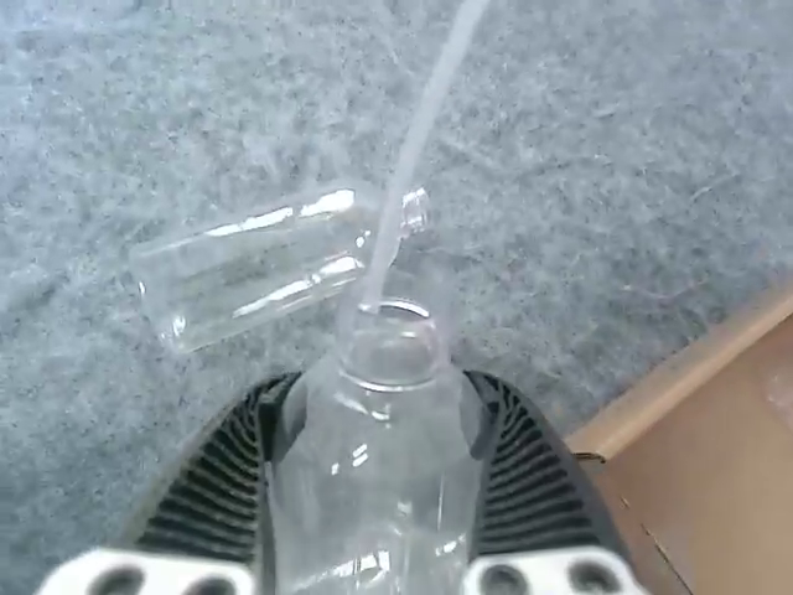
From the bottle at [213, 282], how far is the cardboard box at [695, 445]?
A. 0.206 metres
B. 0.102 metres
A.
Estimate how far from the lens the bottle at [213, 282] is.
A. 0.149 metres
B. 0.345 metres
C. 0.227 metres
C.
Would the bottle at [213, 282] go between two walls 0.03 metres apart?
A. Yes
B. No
B.
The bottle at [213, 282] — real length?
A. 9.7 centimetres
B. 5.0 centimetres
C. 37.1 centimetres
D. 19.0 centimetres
A.
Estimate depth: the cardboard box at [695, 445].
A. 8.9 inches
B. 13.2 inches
A.
